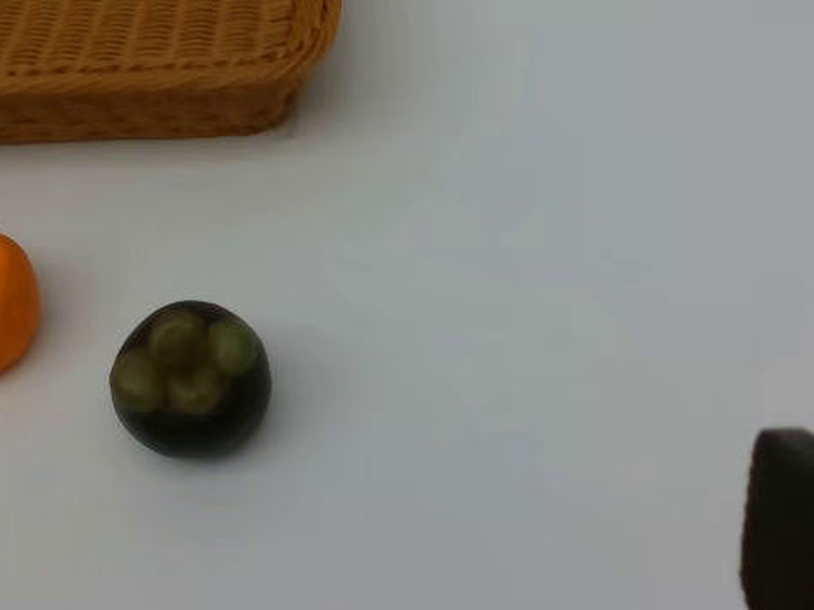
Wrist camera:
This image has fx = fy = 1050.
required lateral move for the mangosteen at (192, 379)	Left
